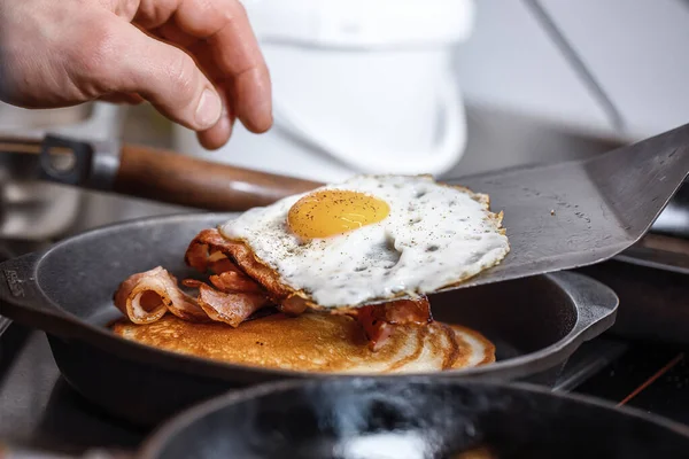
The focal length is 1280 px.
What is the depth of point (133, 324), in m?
0.554
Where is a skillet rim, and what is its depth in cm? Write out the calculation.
Location: (234, 372)
Endpoints: (41, 294), (606, 326)
Apparent span = √((606 - 41)² + (326 - 294)²) = 566 px
True span ≈ 20.3 cm
Distance from the camera = focal length × true span / apparent span = 1280 × 20.3 / 566 = 45.9 cm
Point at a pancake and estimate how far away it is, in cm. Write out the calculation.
Location: (315, 344)
Endpoints: (111, 327), (494, 351)
Apparent span = √((494 - 111)² + (351 - 327)²) = 384 px
True span ≈ 16.1 cm
Distance from the camera = focal length × true span / apparent span = 1280 × 16.1 / 384 = 53.7 cm
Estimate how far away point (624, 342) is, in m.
0.600
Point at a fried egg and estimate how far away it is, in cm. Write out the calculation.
Location: (373, 238)
Endpoints: (224, 235), (504, 233)
Apparent span = √((504 - 224)² + (235 - 233)²) = 280 px
True span ≈ 12.1 cm
Distance from the camera = focal length × true span / apparent span = 1280 × 12.1 / 280 = 55.3 cm
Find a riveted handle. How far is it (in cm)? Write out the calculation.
Location: (200, 181)
Endpoints: (117, 172), (317, 186)
Apparent span = √((317 - 117)² + (186 - 172)²) = 200 px
True span ≈ 10.6 cm
Distance from the camera = focal length × true span / apparent span = 1280 × 10.6 / 200 = 67.8 cm
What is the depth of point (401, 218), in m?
0.569
